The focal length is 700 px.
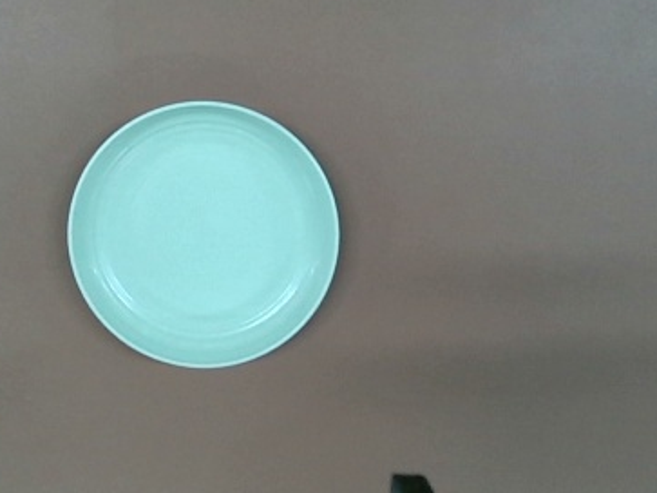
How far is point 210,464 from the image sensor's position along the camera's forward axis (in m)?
0.56

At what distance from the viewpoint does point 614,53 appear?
0.54 m

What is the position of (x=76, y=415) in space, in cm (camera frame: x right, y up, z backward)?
(-20.2, -13.6, -54.3)

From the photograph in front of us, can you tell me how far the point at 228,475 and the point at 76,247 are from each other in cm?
22.5

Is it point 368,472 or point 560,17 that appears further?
point 368,472

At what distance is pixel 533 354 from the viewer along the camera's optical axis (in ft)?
1.90

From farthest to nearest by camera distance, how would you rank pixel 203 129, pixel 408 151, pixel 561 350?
1. pixel 561 350
2. pixel 408 151
3. pixel 203 129

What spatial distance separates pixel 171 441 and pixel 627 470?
37.4cm

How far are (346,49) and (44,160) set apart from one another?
0.24 metres

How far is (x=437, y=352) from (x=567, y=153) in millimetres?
181

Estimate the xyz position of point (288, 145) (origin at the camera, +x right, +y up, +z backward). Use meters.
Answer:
(-0.030, 0.072, -0.502)

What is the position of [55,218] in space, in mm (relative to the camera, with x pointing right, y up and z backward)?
(-207, 21, -510)

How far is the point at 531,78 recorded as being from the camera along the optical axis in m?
0.54

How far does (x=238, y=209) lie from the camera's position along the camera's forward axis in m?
0.52

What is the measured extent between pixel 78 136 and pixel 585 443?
0.47 meters

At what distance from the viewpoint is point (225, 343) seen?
53.4 centimetres

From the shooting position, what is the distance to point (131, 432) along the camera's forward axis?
1.808 ft

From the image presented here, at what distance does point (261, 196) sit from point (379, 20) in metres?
0.15

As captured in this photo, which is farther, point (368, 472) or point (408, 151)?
point (368, 472)

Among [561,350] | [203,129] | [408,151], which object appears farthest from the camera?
[561,350]

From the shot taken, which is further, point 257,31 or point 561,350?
point 561,350

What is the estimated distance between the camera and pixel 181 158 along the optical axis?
19.92 inches

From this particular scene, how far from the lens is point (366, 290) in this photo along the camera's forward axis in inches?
21.71
